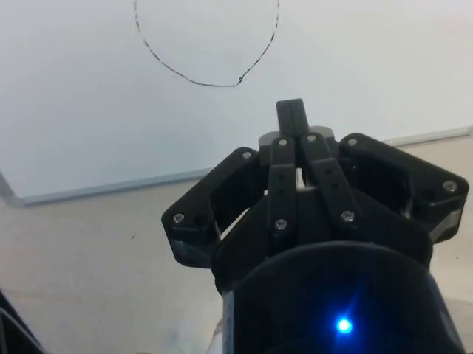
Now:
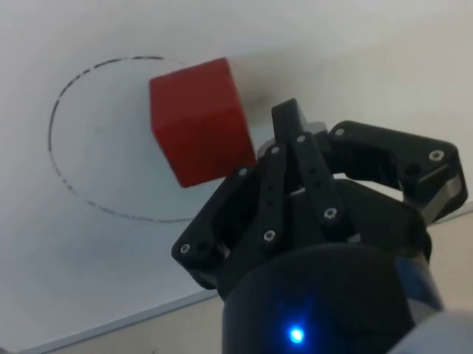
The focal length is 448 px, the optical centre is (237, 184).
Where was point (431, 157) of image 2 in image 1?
moved
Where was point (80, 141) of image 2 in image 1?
out of view
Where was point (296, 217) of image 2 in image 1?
moved
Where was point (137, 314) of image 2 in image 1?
[138, 180]
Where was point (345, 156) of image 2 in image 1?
moved
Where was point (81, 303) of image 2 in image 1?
[99, 152]
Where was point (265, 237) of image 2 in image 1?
moved
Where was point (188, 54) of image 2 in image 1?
out of view
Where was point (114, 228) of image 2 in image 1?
[153, 78]
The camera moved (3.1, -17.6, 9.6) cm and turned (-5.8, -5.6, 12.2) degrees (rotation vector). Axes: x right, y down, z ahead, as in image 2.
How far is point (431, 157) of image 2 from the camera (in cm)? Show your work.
In image 1: it moved, so can't triangulate
Depth by eye ≈ 15.4 cm
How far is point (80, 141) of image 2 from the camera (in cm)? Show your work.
In image 1: out of view, so can't triangulate
Depth by eye ≈ 29.7 cm
